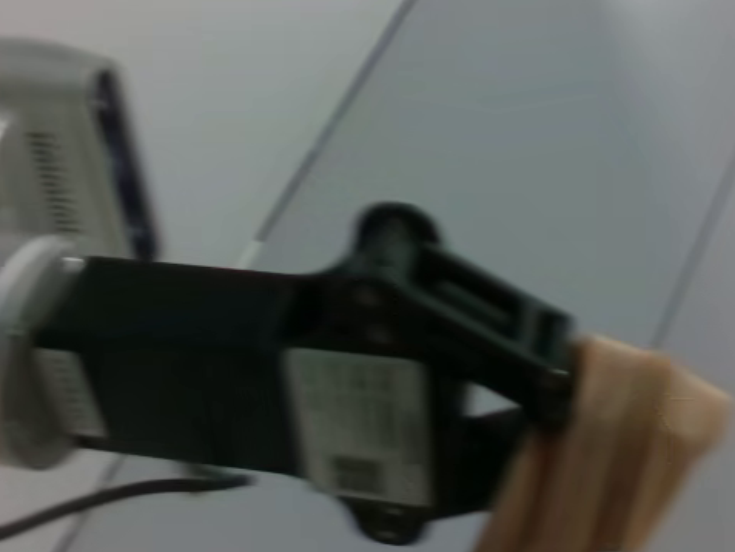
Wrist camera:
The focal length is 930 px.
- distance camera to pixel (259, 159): 86.1 cm
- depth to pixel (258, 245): 85.8 cm
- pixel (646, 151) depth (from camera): 66.3 cm
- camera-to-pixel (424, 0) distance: 92.7 cm
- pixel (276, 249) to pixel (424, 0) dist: 30.0 cm
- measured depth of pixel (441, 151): 78.8 cm
